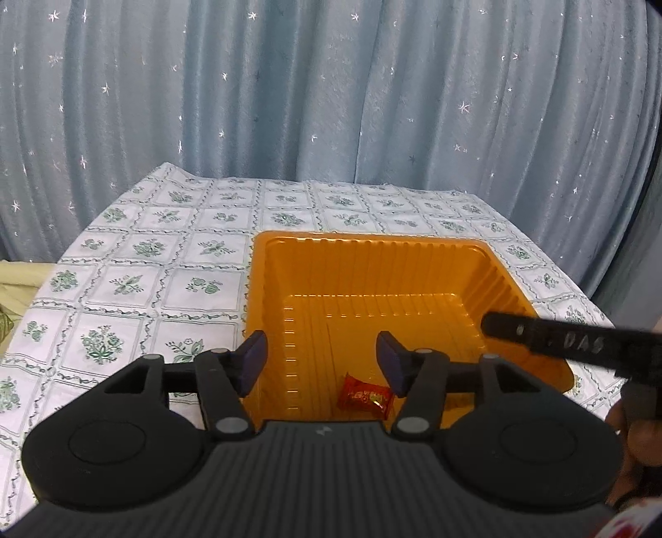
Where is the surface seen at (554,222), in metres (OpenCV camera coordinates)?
(0.897, -0.150, 0.945)

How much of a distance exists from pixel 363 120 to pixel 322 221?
0.287 metres

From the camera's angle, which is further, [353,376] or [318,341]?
[318,341]

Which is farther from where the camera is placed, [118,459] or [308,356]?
[308,356]

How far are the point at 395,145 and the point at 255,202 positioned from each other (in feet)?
1.244

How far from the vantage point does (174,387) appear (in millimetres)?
86

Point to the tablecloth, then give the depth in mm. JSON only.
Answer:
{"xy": [137, 282], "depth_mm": 319}

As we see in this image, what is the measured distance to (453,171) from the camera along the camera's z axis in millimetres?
704

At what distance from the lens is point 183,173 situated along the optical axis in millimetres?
590

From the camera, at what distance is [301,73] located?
1.873 ft

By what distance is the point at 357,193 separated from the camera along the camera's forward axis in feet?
2.016

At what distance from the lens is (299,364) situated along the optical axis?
0.869ft

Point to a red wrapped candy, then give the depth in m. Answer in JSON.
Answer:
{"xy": [365, 396], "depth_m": 0.225}

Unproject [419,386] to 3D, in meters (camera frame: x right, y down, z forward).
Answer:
(0.026, 0.034, 0.077)

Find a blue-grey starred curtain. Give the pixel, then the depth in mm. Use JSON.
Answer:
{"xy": [331, 91], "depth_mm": 556}

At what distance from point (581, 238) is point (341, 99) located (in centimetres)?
112.8

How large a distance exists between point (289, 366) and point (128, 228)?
1.116 feet

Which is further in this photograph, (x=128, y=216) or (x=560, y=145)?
(x=560, y=145)

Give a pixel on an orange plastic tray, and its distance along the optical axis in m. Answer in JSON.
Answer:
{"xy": [372, 257], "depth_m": 0.327}

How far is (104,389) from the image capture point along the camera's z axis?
67 millimetres

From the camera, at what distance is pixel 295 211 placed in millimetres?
514
